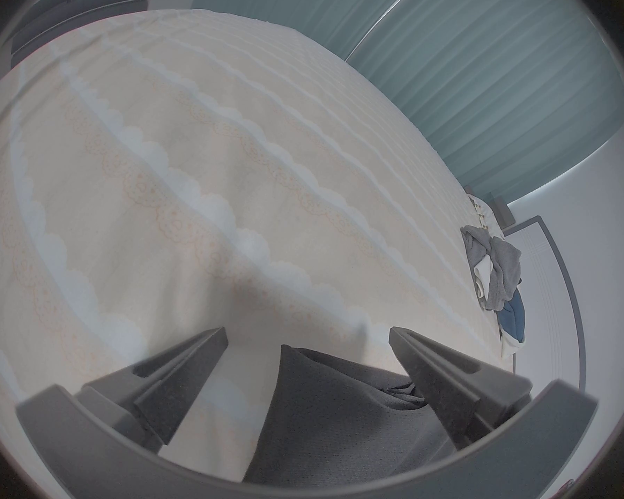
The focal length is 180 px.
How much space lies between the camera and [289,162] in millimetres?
133

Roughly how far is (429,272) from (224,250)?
0.22 m

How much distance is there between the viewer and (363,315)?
0.391ft

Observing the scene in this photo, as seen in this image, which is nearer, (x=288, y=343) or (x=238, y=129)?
(x=288, y=343)

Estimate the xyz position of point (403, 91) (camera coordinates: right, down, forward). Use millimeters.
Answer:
(626, -1046, 874)

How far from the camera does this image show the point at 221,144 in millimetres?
104

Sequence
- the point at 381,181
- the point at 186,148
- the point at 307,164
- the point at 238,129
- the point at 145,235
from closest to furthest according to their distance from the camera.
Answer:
1. the point at 145,235
2. the point at 186,148
3. the point at 238,129
4. the point at 307,164
5. the point at 381,181

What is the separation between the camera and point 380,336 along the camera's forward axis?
0.12m

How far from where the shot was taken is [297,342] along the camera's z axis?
3.51 inches

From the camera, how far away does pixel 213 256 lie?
8.2 cm

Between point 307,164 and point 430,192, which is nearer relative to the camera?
point 307,164

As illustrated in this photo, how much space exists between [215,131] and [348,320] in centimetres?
16.1

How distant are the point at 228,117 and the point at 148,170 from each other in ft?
0.26

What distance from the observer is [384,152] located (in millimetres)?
261

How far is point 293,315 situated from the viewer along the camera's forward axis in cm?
9.4

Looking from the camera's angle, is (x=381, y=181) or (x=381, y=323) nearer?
(x=381, y=323)

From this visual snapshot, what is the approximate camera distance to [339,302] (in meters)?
0.11

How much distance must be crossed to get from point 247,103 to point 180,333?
7.34 inches

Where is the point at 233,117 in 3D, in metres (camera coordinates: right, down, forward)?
(-0.063, -0.108, 0.119)

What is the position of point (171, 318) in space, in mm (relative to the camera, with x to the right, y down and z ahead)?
(-60, 31, 63)

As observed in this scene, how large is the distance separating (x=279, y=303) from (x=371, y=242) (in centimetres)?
9.7

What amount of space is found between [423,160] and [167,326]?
2.034ft

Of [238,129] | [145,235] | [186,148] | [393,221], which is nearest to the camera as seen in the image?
[145,235]
